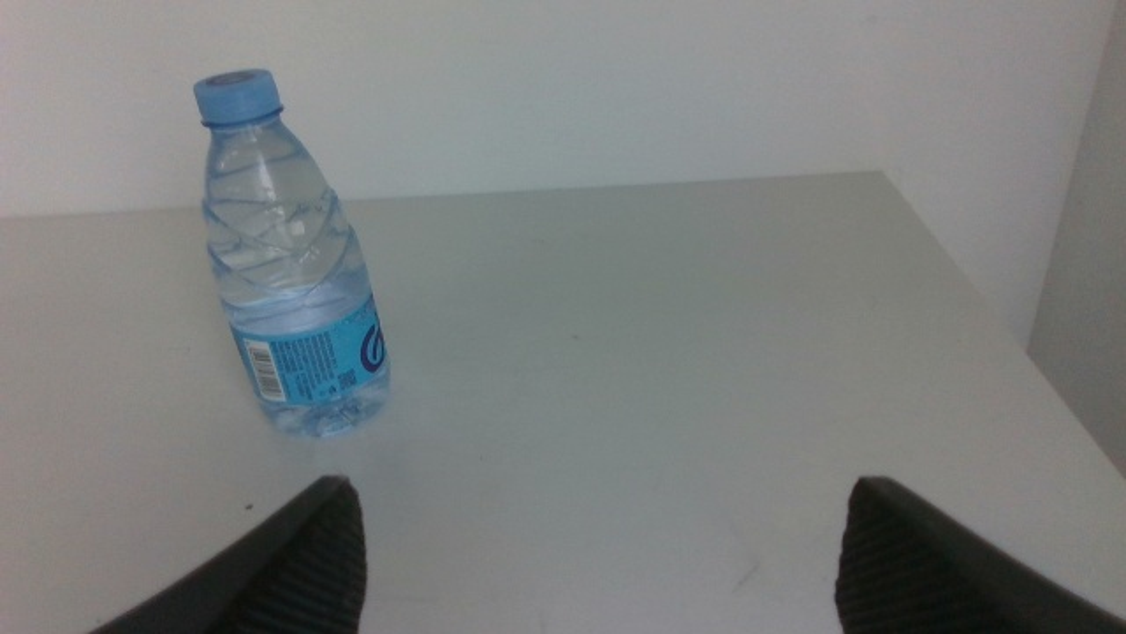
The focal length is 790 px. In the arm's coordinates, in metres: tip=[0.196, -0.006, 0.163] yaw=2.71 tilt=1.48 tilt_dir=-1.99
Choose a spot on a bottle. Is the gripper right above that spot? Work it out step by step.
Bottle: at (284, 245)
Going straight down, the gripper lands: below the image
Gap right in the image ≈ -0.128 m
Gap up in the image ≈ 0.223 m
Image right, in the arm's axes = (cos(yaw), sin(yaw)) = (cos(2.71), sin(2.71)) = (-0.908, 0.418)
Image up, in the arm's axes = (-sin(yaw), cos(yaw)) = (-0.418, -0.908)
Move = gap right * image right + gap up * image up = -0.128 * (-0.908, 0.418) + 0.223 * (-0.418, -0.908) = (0.023, -0.256) m
Target = tip + move = (0.196, -0.006) + (0.023, -0.256) = (0.219, -0.262) m
Length of the move = sqrt(0.023^2 + (-0.256)^2) = 0.257 m
Lined up (within 0.02 m)? 0.257 >= 0.02, so no
